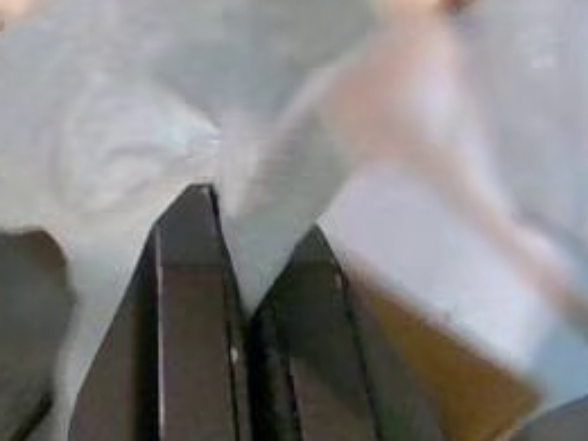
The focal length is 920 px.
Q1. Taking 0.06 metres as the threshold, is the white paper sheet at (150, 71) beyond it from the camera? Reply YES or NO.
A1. YES

